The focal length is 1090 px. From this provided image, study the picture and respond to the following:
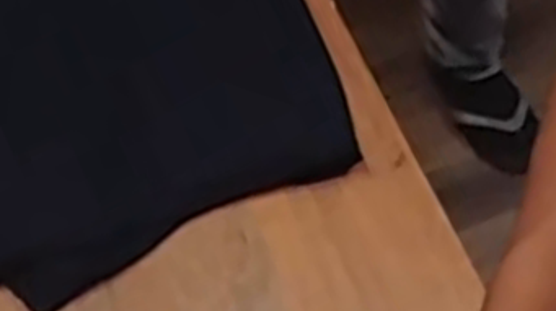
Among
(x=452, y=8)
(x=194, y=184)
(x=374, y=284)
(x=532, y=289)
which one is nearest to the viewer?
(x=532, y=289)

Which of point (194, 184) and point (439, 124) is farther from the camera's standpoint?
point (439, 124)

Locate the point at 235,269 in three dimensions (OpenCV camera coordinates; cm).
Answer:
(-3.2, 8.5, 81.7)

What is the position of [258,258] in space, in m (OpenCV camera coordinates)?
(-0.015, 0.077, 0.822)

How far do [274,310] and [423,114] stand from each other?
100.6cm

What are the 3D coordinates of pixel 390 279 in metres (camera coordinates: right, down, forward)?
(0.083, 0.092, 0.805)

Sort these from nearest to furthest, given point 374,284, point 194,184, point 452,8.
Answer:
point 374,284, point 194,184, point 452,8

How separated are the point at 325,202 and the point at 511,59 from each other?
1.048 meters

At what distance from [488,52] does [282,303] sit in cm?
97.3

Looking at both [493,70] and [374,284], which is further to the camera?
[493,70]

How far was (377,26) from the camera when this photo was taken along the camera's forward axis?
1.832 meters

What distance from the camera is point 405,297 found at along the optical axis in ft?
2.612

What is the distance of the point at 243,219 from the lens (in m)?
0.834

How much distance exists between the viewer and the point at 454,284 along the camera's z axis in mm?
795

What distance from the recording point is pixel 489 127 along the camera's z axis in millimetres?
1743

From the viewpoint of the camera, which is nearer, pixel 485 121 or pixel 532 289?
pixel 532 289

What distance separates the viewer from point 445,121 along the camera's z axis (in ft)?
5.833

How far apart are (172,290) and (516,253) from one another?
419mm

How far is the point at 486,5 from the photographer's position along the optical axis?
1645mm

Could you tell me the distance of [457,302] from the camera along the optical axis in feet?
2.586

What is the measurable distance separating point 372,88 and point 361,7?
0.983 meters

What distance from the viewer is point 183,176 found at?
3.265 feet

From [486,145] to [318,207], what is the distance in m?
0.917
